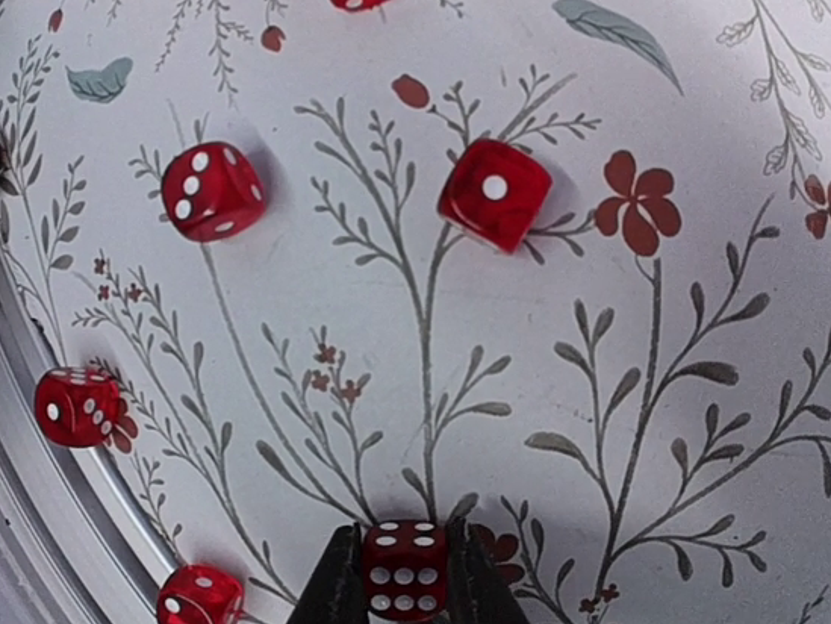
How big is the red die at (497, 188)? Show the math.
True size ~ 1.6 cm
Opposite edges: (473, 234), (517, 151)
Size in the image = sqrt((517 - 473)**2 + (234 - 151)**2) = 94 px
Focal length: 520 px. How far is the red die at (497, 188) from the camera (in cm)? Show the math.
Depth = focal length * true size / size in the image = 520 * 1.6 / 94 = 8.9 cm
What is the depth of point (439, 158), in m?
0.099
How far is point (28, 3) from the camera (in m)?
0.128
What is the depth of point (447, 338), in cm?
9.8
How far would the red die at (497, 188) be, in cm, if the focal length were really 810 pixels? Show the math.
Depth = focal length * true size / size in the image = 810 * 1.6 / 94 = 13.8 cm
